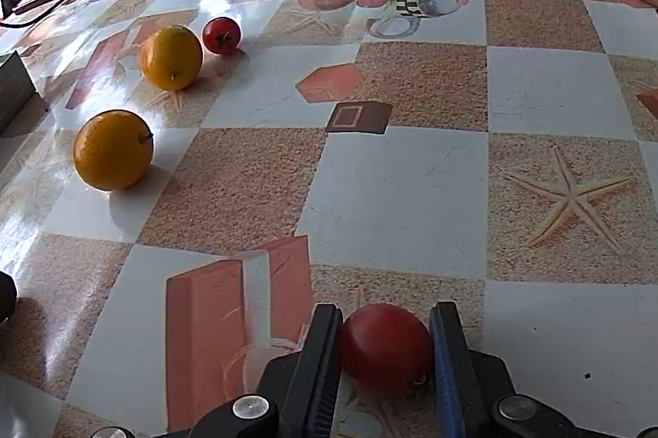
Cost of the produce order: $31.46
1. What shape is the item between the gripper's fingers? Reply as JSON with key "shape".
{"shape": "round"}
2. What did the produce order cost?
It cost $31.46.
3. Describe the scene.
A gripper with dark fingers holds a small round red item above a patterned surface. Two round orange fruits and another small red item sit toward the upper left. The surface has a checkered design with starfish and other printed pictures.
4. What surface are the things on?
They are on a shiny surface with a beige and white checkered pattern and starfish prints.
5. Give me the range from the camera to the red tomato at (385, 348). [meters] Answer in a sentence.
In camera coordinates, the red tomato at (385, 348) has a depth of 0.103 meters.
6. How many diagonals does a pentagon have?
A pentagon has five diagonals.
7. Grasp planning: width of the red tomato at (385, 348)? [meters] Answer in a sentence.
The width of the red tomato at (385, 348) is 0.024 meters.
